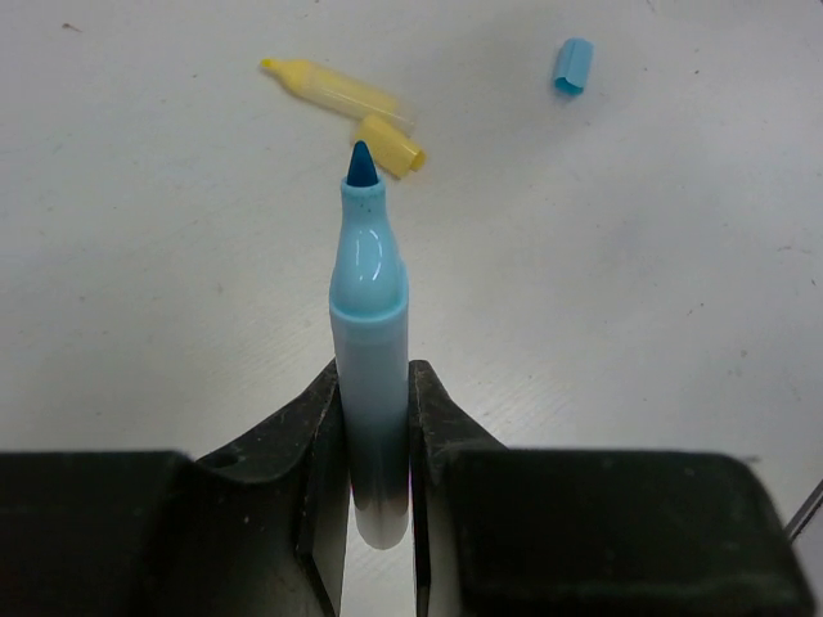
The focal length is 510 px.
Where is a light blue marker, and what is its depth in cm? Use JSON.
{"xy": [369, 309], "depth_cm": 8.7}
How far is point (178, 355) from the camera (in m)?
0.27
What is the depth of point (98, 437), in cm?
25.7
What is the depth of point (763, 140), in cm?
42.0
